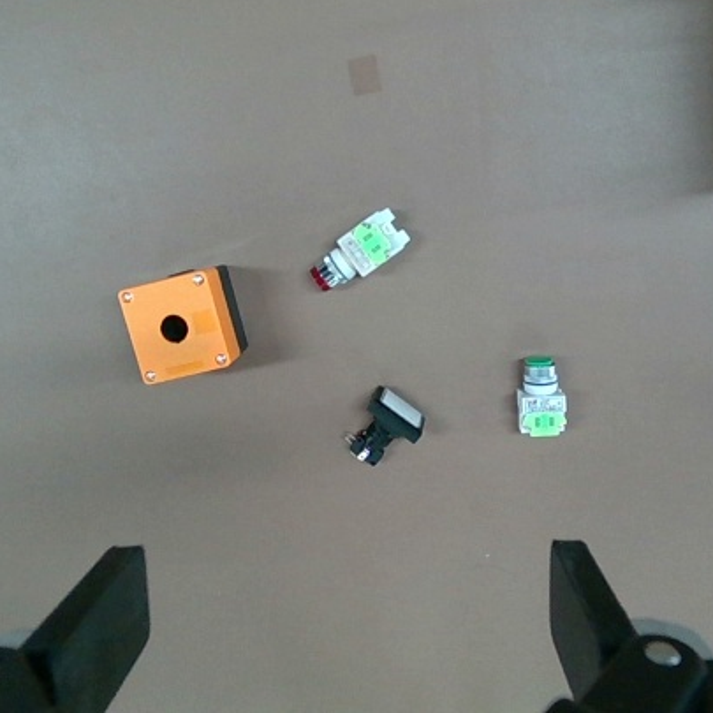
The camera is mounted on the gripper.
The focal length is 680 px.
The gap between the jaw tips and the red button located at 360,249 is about 40.2 centimeters.
